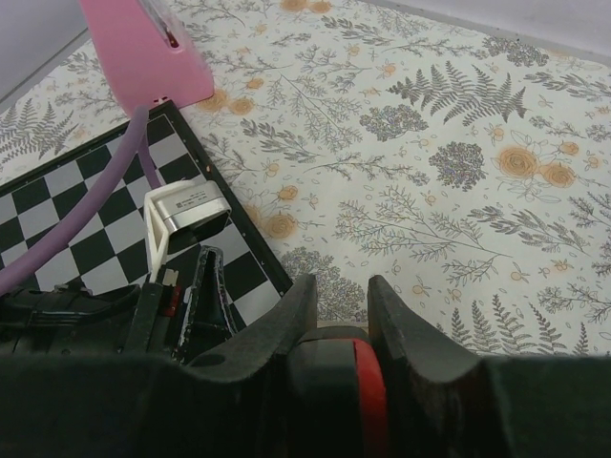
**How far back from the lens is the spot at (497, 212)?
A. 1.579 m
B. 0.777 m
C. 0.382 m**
C.

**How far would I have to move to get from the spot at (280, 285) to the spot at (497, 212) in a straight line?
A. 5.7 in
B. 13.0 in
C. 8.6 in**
C.

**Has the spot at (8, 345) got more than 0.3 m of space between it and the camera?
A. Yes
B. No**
B.

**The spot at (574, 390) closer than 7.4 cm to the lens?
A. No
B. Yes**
B.

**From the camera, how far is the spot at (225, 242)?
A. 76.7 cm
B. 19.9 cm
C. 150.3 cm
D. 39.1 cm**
D.

